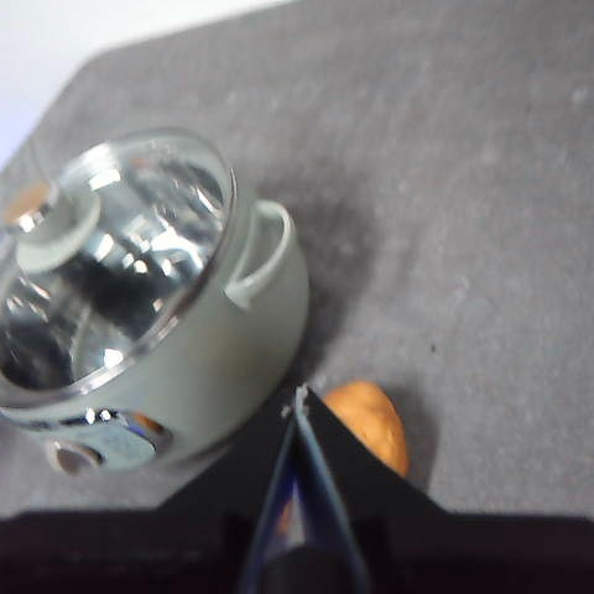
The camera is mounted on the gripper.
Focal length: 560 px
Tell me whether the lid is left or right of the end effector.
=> left
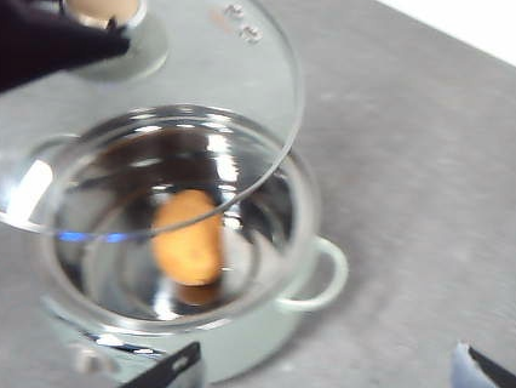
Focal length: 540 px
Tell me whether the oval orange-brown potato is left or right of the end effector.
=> left
